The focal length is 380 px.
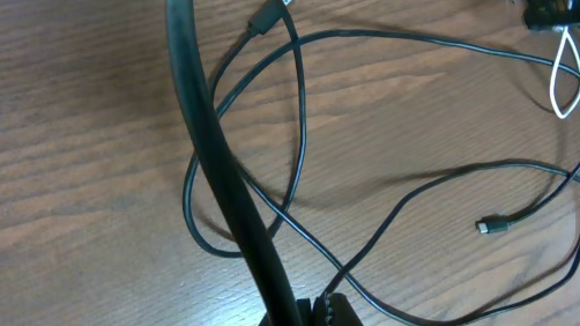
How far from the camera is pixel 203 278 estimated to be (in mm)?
265

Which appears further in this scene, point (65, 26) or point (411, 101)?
point (411, 101)

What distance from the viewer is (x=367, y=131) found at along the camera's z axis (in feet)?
1.000

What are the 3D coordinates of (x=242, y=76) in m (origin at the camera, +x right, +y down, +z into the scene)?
(-0.036, -0.064, 0.289)

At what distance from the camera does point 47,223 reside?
0.818ft

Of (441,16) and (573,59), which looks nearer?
(441,16)

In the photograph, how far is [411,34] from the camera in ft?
1.060

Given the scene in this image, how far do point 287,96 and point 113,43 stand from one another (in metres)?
0.127

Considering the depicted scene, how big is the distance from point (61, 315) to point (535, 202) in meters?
0.389

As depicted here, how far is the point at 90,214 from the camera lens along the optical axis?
0.838 feet

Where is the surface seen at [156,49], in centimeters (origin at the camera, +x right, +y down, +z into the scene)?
(-9.5, -8.1, 27.8)

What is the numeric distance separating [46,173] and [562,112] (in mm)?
438

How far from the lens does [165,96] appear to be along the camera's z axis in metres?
0.275

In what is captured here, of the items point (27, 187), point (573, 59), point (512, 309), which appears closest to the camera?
point (27, 187)

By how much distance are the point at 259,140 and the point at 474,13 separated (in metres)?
0.234

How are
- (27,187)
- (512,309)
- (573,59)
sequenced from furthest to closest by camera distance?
(573,59)
(512,309)
(27,187)

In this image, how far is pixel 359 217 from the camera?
29.5 centimetres

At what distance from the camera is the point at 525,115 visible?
340 millimetres

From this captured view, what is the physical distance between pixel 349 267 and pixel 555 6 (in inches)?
9.48

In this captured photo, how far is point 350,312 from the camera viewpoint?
0.078m

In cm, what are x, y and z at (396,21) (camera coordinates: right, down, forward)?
(9.2, -12.1, 32.3)

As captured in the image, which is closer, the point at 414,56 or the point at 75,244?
the point at 75,244

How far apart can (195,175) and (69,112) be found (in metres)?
0.092
